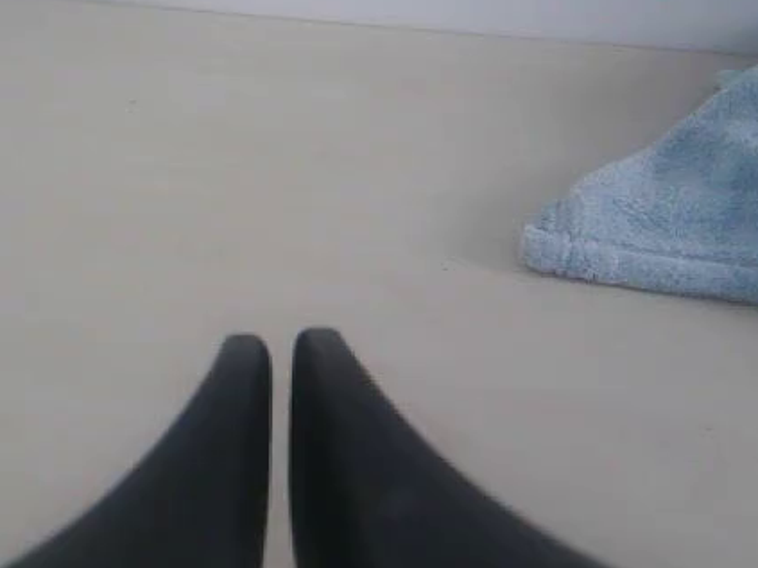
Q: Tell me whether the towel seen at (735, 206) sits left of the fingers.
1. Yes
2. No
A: 2. No
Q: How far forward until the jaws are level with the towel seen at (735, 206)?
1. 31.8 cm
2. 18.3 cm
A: 1. 31.8 cm
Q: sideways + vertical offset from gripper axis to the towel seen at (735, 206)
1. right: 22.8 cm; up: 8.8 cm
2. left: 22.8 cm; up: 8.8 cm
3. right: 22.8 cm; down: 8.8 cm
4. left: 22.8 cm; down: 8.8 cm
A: 3. right: 22.8 cm; down: 8.8 cm
